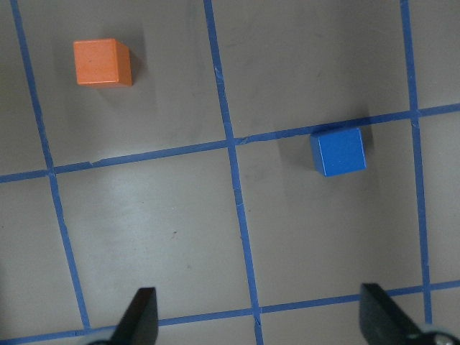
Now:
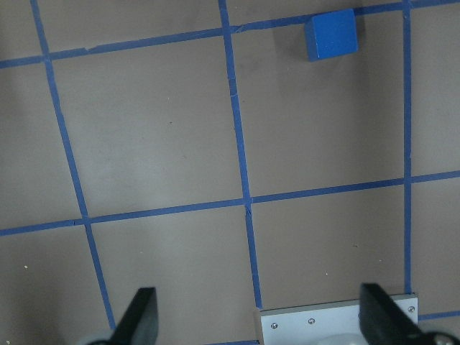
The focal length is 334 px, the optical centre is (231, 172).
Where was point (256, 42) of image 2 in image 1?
[261, 153]
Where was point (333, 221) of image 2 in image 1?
[348, 331]
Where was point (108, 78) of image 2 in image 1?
[112, 190]
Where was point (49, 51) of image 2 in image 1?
[54, 165]
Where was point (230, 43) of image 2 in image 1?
[234, 154]
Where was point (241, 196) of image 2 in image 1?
[249, 306]
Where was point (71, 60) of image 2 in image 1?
[75, 174]
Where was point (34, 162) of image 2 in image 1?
[36, 273]
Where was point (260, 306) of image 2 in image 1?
out of view
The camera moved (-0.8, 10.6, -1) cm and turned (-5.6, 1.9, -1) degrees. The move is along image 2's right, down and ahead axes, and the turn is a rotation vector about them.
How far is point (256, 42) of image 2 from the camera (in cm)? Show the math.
In image 1: (261, 153)
Lens distortion: small
Without the rotation = (261, 153) rotated by (5.6, -1.9, 1) degrees = (251, 120)
Shift in y = 120 - 42 = 78 px
Pixels from centre = 120 - 172 = -52 px
Depth = (focal length * move down - pixels from centre * move ahead) / shift = (334 * 10.6 - (-52) * (-1)) / 78 = (3540.4 - 52) / 78 = 3488.4 / 78 = 44.7 cm
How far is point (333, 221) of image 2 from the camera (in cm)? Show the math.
In image 1: (348, 331)
Lens distortion: small
Without the rotation = (348, 331) rotated by (5.6, -1.9, 1) degrees = (329, 293)
Shift in y = 293 - 221 = 72 px
Pixels from centre = 293 - 172 = 121 px
Depth = (focal length * move down - pixels from centre * move ahead) / shift = (334 * 10.6 - 121 * (-1)) / 72 = (3540.4 - (-121)) / 72 = 3661.4 / 72 = 50.9 cm
